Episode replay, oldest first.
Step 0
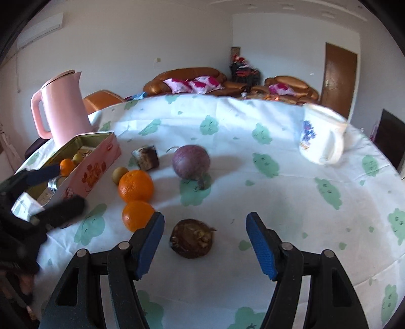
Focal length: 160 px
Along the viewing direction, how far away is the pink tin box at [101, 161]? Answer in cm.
22.9 centimeters

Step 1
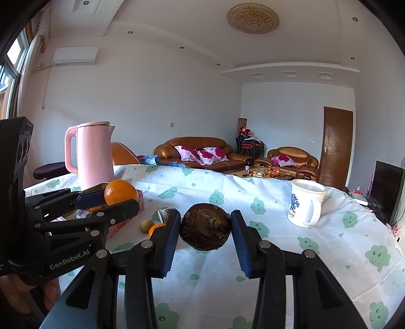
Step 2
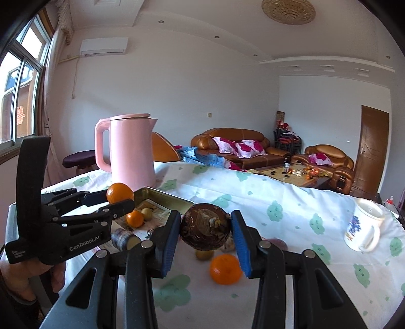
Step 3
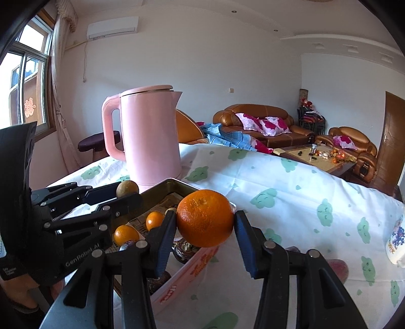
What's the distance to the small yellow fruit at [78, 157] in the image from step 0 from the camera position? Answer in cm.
24.8 centimeters

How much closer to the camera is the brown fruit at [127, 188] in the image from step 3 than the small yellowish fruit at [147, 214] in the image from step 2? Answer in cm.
14.8 centimeters

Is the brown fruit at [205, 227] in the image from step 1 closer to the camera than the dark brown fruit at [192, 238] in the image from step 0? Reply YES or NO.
YES

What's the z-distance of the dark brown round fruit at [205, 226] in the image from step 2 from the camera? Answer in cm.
10.7 centimeters

